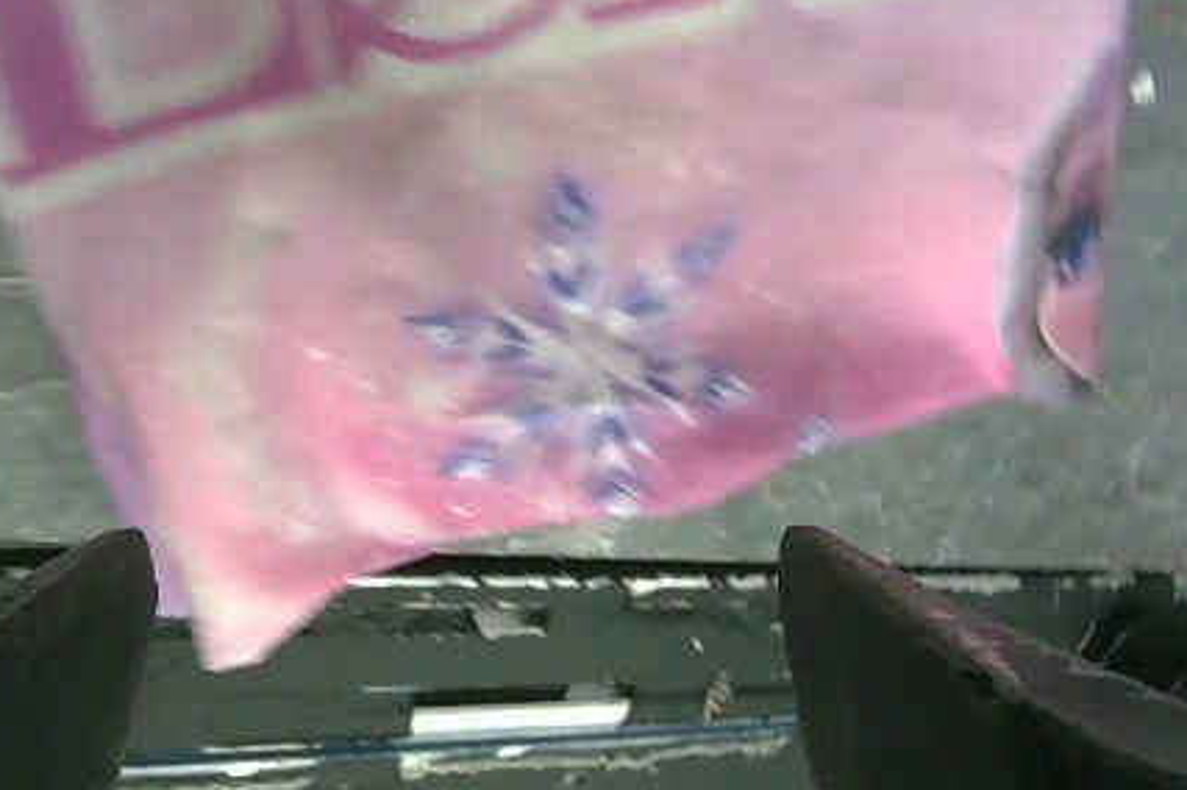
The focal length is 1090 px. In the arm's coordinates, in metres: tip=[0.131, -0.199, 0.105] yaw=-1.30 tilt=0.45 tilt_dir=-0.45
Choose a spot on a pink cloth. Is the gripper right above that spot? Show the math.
Pink cloth: at (535, 137)
Going straight down, the gripper lands at: (374, 384)
Gap right in the picture ≈ 0.028 m
Gap up in the picture ≈ 0.041 m
Picture right, in the arm's axes = (cos(yaw), sin(yaw)) = (cos(-1.30), sin(-1.30)) = (0.267, -0.964)
Picture up, in the arm's axes = (-sin(yaw), cos(yaw)) = (0.964, 0.267)
Move = gap right * picture right + gap up * picture up = 0.028 * (0.267, -0.964) + 0.041 * (0.964, 0.267) = (0.047, -0.016) m
Goal = tip + move = (0.131, -0.199) + (0.047, -0.016) = (0.178, -0.215) m
Length of the move = sqrt(0.047^2 + (-0.016)^2) = 0.050 m
Lined up (within 0.02 m)? 0.050 >= 0.02, so no
